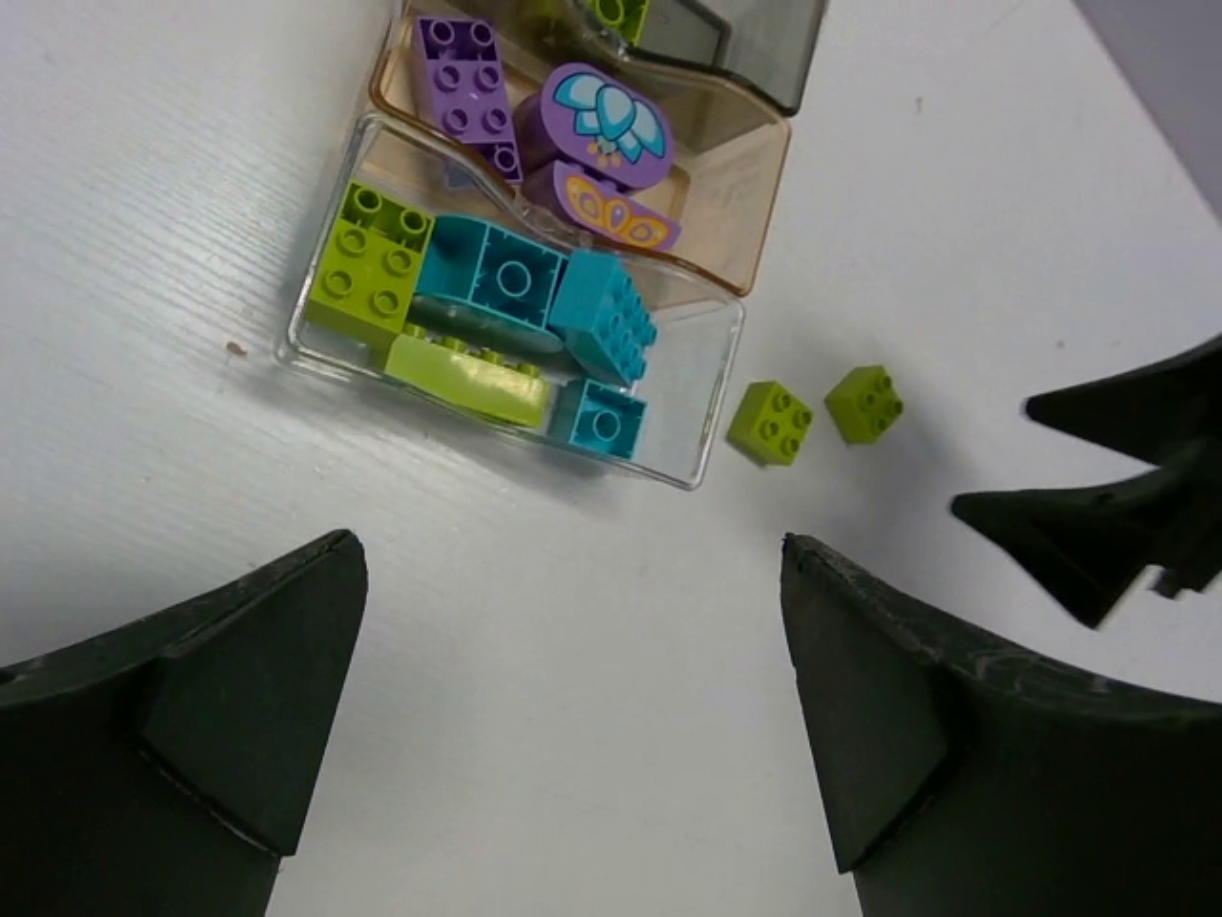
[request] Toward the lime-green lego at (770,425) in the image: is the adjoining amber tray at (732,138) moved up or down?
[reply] Down.
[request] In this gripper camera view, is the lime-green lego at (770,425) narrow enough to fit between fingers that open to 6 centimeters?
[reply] Yes.
